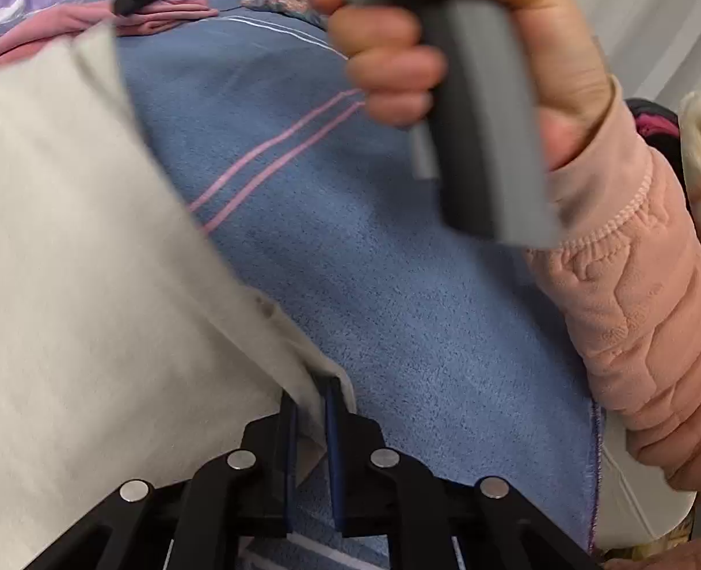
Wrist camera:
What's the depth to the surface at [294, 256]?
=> 16 centimetres
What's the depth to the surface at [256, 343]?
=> 11 centimetres
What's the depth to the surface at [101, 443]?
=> 8 centimetres
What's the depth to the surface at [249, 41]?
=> 25 centimetres
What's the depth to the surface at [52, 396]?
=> 8 centimetres
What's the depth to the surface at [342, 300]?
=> 15 centimetres
